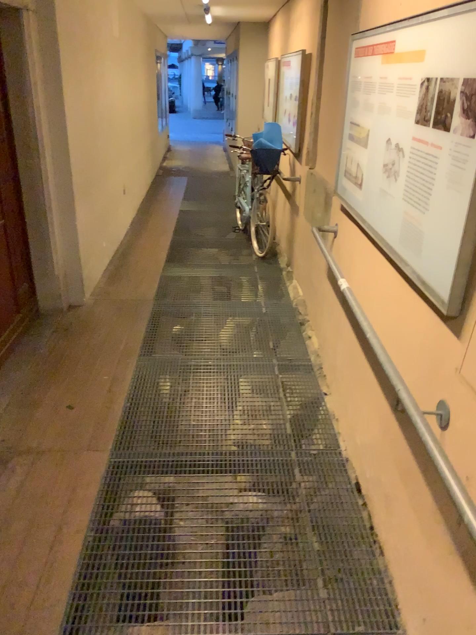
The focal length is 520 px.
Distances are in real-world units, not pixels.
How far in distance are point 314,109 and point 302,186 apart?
2.17 ft

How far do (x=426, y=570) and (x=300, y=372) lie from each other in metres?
1.87

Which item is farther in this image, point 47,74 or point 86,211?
point 86,211

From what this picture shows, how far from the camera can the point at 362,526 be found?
2273mm

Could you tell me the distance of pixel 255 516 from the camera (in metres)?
2.35

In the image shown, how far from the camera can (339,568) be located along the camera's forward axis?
2.10 m

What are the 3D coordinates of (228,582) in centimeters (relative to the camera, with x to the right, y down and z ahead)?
(-3, 104, 201)

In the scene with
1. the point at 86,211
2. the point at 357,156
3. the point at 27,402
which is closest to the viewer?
the point at 357,156

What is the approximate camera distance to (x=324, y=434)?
9.50 ft

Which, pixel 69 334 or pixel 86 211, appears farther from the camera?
pixel 86 211

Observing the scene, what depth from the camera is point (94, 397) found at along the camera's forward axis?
3105mm

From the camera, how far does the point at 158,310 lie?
14.1 feet

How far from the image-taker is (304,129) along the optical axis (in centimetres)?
488

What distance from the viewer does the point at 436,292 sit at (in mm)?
1732

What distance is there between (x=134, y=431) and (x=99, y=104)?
3.09 m

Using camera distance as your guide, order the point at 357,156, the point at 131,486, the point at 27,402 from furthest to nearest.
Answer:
1. the point at 27,402
2. the point at 357,156
3. the point at 131,486

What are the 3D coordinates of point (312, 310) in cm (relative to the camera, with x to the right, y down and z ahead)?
(58, 0, 406)

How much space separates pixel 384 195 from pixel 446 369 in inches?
35.5

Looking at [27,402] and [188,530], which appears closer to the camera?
[188,530]

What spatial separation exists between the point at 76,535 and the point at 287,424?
1263mm

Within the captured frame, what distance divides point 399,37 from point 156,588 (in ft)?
7.76

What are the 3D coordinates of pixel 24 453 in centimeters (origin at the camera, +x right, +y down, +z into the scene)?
(-106, 72, 263)

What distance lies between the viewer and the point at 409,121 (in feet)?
6.48
